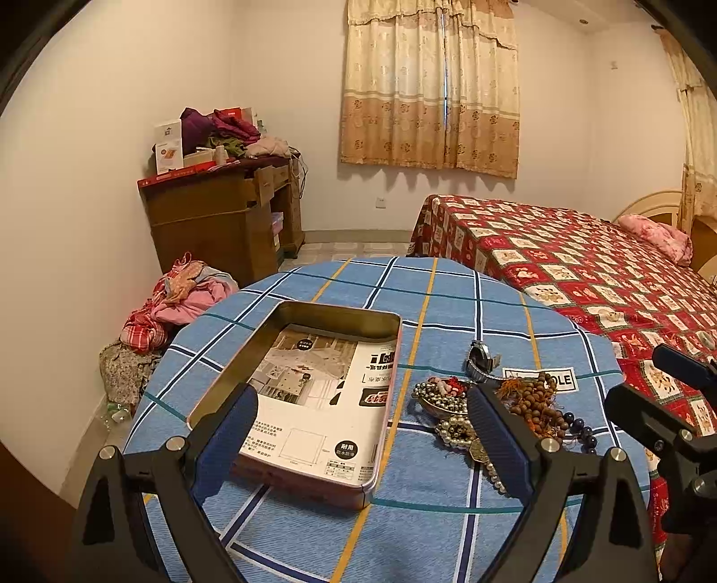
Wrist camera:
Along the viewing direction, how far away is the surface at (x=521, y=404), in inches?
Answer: It's about 8.0in away.
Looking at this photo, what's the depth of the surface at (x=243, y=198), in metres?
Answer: The camera is 1.023m from the surface at (x=243, y=198).
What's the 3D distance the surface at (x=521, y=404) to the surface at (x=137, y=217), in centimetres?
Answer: It comes to 148.7cm.
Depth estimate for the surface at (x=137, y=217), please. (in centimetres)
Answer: About 92.3cm from the camera.
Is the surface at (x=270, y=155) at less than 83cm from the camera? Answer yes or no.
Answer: No
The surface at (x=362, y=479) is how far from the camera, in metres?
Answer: 0.183m, roughly.
